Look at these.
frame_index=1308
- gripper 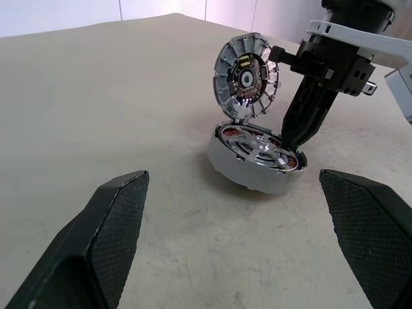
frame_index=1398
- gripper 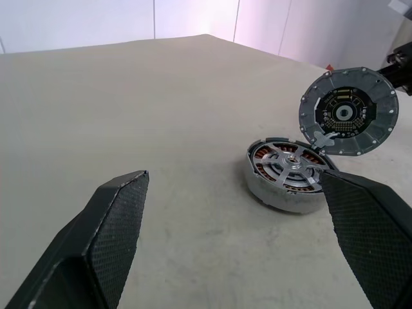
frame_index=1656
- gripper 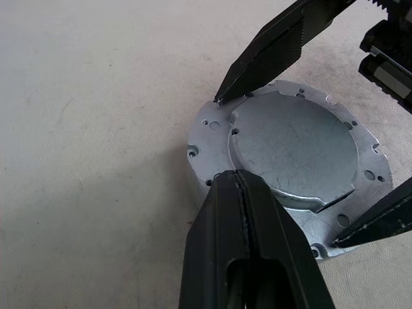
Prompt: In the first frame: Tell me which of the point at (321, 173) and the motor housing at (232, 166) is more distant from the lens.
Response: motor housing at (232, 166)

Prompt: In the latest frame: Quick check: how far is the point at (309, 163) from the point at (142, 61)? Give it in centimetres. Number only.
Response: 14.5

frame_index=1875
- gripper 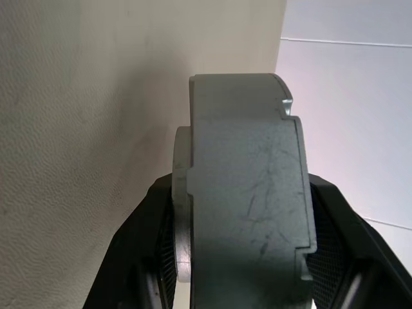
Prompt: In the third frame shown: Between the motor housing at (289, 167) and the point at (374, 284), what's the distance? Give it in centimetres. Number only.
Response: 7.8

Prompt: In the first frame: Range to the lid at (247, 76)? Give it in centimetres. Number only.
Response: 24.8

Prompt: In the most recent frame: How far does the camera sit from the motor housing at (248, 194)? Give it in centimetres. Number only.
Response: 6.3

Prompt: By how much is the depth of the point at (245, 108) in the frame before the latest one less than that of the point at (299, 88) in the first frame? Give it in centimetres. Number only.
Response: 11.6

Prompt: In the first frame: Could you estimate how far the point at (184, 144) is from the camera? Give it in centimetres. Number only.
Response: 27.8

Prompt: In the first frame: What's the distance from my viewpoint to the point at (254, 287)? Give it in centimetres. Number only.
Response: 17.1

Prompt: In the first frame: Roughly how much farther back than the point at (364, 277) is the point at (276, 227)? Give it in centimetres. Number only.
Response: 13.6

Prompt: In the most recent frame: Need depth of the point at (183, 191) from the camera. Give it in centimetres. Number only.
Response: 7.3

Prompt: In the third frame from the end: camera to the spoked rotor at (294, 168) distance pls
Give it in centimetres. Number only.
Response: 24.3

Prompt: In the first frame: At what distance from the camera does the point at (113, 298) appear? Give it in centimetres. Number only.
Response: 6.7

